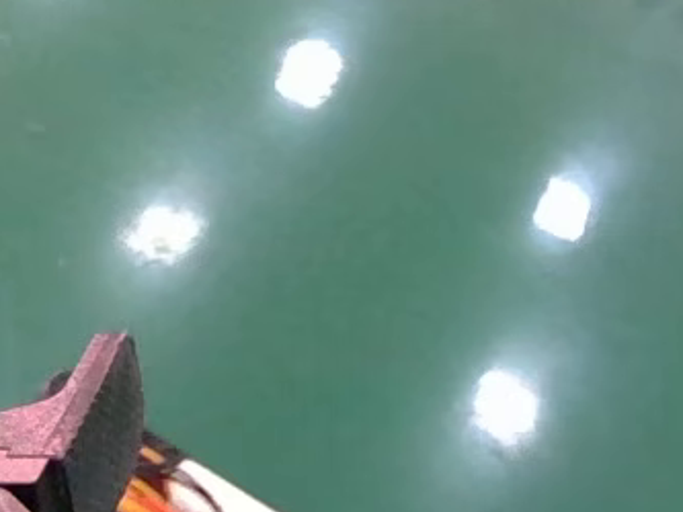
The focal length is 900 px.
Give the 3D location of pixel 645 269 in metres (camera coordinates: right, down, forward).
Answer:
(0.762, 0.035, 2.229)

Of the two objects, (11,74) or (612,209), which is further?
(612,209)

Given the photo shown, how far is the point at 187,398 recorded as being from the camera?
4.973 ft

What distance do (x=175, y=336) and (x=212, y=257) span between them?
0.733 ft

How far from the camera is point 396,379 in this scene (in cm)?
170.5

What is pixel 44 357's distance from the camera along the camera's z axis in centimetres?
147.4

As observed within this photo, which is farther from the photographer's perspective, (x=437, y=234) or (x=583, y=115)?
(x=583, y=115)

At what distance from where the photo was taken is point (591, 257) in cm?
218.9

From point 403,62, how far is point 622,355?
1024 millimetres

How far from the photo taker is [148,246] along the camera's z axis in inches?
67.77

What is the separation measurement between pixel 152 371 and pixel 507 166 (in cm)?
117.6

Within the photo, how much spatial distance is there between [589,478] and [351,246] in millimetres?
679

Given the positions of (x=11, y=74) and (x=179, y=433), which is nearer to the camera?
(x=179, y=433)

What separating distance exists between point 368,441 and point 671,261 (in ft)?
3.674

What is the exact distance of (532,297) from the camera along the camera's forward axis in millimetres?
2008

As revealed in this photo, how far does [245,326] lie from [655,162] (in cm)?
150.0

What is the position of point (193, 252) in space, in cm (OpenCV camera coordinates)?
(-28.6, -0.4, 175.0)

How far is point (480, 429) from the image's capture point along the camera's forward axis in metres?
1.690

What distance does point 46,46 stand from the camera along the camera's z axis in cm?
202.5

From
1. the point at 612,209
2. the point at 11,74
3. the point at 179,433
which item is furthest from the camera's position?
the point at 612,209

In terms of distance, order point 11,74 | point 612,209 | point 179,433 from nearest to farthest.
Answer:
point 179,433 < point 11,74 < point 612,209

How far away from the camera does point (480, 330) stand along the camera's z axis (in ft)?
6.153

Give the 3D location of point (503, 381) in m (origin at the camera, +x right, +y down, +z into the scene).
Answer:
(0.328, 0.257, 1.796)
